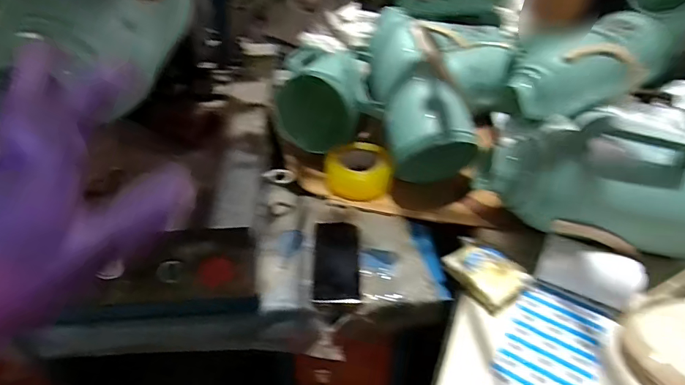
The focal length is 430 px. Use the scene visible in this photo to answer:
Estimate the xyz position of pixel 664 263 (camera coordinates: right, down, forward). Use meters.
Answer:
(0.554, 0.121, 0.746)

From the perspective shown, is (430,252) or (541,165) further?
(430,252)

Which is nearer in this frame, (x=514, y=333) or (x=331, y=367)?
(x=514, y=333)

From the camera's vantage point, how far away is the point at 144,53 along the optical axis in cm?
47.0

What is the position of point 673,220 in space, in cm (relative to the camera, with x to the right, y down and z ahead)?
(52.0, 4.4, 68.2)

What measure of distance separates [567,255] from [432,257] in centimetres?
19.5

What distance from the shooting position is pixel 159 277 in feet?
1.906

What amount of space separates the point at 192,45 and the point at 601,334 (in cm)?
75.3

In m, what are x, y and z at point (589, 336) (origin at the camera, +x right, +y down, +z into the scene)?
(0.328, 0.191, 0.577)

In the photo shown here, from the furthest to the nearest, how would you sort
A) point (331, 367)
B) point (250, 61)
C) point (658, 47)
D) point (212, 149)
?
point (250, 61), point (658, 47), point (331, 367), point (212, 149)

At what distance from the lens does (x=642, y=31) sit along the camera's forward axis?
880mm

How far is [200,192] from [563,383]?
20.22 inches

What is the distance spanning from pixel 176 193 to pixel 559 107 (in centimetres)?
78.9

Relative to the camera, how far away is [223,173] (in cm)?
60.1

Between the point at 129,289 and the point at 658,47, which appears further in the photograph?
the point at 658,47

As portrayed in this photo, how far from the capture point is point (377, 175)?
799 mm

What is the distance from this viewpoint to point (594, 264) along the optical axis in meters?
0.590

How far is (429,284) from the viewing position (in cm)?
65.6

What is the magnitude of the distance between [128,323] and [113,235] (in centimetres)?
44.1

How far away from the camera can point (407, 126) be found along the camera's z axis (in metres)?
0.745

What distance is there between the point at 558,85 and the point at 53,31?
2.632 ft

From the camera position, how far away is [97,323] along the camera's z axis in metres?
0.593

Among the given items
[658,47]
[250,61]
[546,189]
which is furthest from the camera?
[250,61]
